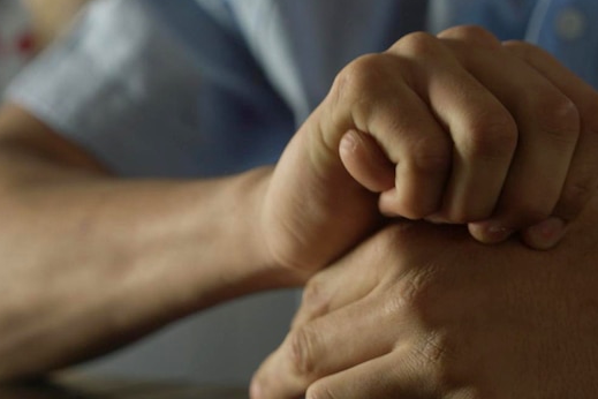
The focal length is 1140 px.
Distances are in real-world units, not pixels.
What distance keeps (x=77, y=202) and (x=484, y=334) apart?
35 centimetres

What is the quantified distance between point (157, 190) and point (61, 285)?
9 centimetres

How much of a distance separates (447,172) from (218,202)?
18cm

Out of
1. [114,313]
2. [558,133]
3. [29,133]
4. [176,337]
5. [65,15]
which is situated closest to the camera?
[558,133]

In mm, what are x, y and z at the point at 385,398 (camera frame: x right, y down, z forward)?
(35, 80, 453)

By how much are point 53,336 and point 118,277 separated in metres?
0.07

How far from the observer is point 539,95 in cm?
45

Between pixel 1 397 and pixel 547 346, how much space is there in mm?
343

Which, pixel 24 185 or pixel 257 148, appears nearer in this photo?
pixel 24 185

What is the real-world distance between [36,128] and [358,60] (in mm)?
487

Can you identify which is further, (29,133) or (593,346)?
(29,133)

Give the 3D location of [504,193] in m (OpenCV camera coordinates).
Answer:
(0.08, 0.00, 0.46)

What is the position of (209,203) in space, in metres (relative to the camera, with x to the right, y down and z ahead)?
(-0.05, 0.00, 0.61)

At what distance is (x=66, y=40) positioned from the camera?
95 cm

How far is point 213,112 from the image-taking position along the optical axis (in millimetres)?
902

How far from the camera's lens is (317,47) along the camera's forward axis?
78 centimetres

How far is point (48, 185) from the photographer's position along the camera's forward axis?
30.1 inches

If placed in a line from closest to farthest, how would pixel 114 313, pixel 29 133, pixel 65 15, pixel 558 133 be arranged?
pixel 558 133 < pixel 114 313 < pixel 29 133 < pixel 65 15

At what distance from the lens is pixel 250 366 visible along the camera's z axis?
114 cm

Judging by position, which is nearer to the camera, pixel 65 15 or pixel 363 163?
pixel 363 163

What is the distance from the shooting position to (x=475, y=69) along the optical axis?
0.47 meters

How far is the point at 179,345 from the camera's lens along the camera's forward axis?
1219 millimetres

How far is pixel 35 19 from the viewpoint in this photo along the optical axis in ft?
5.34
